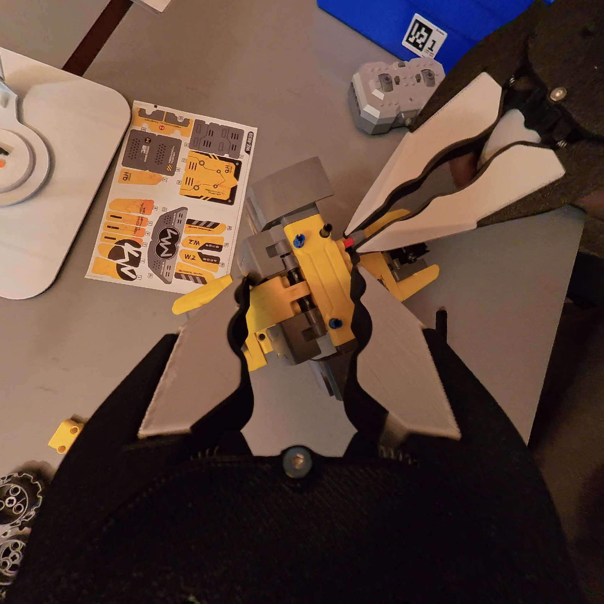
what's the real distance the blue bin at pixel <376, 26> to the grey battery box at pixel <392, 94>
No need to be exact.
11cm.
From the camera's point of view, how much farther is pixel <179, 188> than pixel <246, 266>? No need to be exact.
11cm.
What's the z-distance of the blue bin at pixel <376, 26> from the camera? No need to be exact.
29cm.
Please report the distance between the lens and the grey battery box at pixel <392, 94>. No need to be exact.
26cm.
